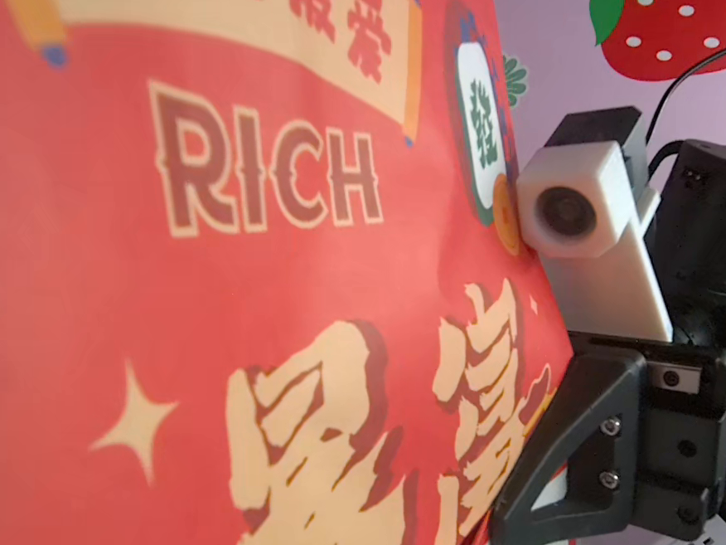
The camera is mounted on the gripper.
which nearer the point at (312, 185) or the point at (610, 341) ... The point at (312, 185)
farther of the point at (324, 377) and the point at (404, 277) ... The point at (404, 277)
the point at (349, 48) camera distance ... 0.102 meters
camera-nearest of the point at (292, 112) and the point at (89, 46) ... The point at (89, 46)
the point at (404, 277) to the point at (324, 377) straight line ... 0.032 meters
